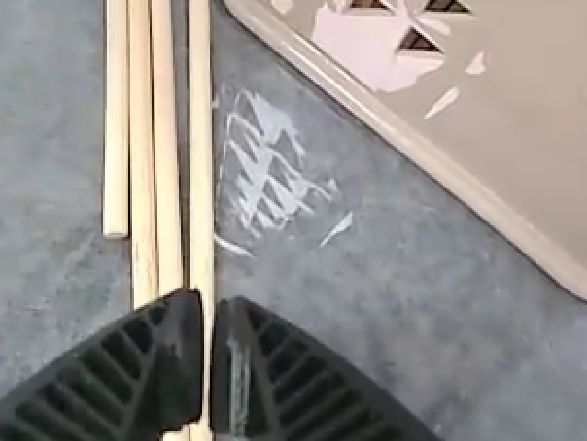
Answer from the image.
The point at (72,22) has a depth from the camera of 22 cm.
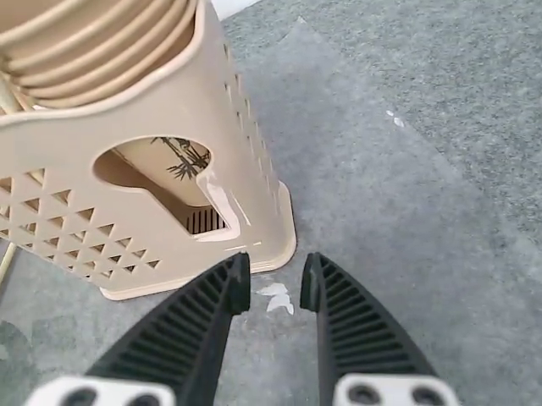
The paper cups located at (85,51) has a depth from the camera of 11 cm.
